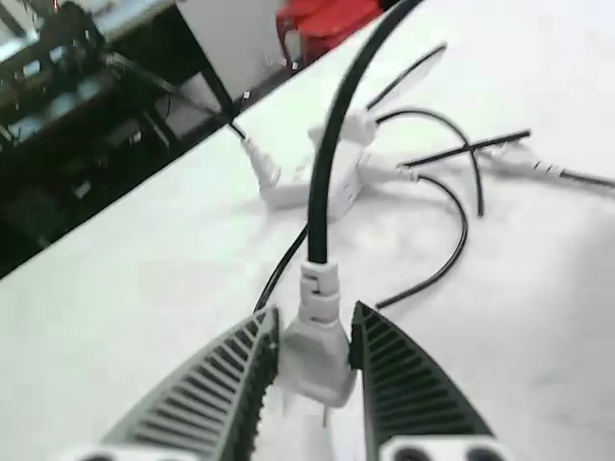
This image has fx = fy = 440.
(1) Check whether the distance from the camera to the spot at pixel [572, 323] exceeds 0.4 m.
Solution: Nope
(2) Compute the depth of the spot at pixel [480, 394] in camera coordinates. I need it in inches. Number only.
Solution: 7.9
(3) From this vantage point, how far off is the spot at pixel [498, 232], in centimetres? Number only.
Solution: 25.0
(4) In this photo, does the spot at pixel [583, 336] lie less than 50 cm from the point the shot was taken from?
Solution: Yep
